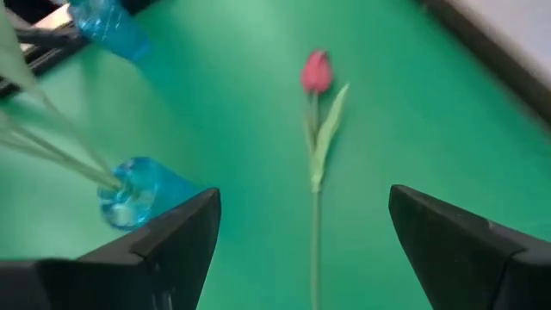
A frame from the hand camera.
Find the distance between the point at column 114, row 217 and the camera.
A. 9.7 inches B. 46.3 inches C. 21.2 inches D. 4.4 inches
A.
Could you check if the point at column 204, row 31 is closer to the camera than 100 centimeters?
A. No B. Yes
B.
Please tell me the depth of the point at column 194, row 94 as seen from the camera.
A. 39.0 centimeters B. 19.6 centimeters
A.
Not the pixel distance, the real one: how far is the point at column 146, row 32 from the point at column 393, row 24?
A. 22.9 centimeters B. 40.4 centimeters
B.
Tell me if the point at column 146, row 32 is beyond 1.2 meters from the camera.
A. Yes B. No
B.
